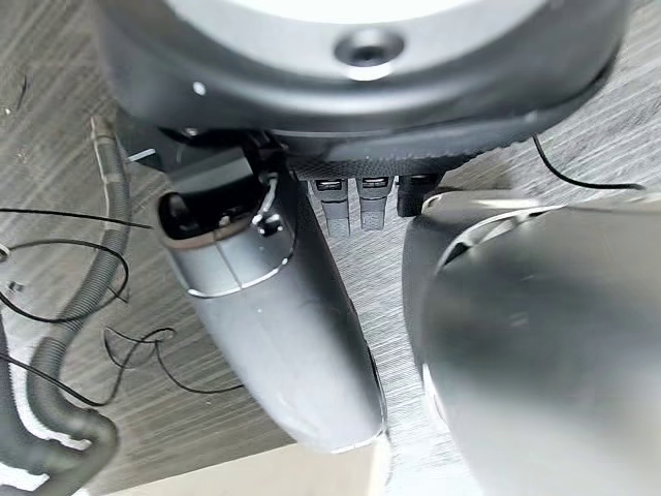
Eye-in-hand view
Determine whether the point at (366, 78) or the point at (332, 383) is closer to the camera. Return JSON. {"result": "point at (366, 78)"}
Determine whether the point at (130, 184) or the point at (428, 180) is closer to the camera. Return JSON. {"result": "point at (428, 180)"}
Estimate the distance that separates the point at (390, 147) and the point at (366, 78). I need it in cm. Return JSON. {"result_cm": 1.8}
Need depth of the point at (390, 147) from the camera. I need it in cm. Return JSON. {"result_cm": 6.6}
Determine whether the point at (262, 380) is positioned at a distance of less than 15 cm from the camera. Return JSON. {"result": true}
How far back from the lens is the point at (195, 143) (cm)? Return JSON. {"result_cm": 6.5}
